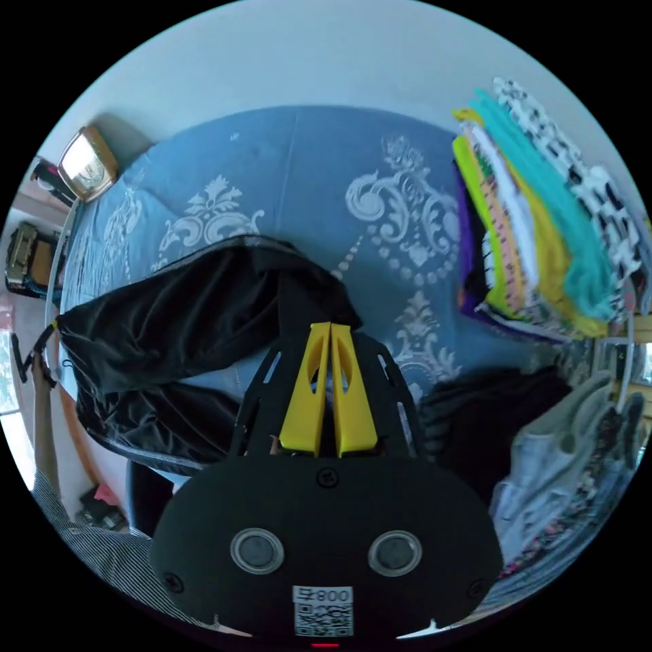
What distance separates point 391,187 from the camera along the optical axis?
37.5cm

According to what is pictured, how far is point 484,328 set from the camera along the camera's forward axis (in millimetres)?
365

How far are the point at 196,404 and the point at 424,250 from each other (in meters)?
0.62

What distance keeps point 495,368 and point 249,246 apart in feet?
2.13

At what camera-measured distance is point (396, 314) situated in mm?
370

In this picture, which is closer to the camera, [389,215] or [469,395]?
[469,395]

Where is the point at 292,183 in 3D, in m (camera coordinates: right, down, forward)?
(-0.081, -0.340, 0.382)

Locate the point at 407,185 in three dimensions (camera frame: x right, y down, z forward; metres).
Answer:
(0.199, -0.349, 0.374)

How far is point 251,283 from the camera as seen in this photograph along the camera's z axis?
1.207 ft

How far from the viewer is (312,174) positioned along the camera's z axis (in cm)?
38.0

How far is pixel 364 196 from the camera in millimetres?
377

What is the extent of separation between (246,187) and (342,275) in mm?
337

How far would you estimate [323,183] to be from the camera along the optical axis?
0.38m

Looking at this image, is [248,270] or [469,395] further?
[248,270]

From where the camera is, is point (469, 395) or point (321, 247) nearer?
point (469, 395)

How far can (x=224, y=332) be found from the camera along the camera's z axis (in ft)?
1.21

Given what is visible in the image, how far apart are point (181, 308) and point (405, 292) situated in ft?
1.64

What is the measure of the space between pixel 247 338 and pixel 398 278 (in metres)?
0.33

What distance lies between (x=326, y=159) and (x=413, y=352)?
1.662 feet

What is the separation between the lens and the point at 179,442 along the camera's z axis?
0.36m

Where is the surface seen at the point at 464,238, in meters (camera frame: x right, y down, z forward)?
(0.305, -0.197, 0.334)
